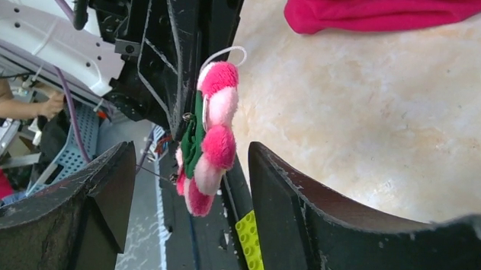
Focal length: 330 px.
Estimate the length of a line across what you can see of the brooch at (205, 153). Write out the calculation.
Actual span: about 6.6 cm
Edge pixels: (203, 215), (209, 63)
Apparent span = sqrt((209 - 203)^2 + (215 - 63)^2) = 152 px
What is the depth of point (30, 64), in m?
0.81
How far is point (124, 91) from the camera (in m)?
0.49
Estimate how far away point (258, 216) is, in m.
0.12
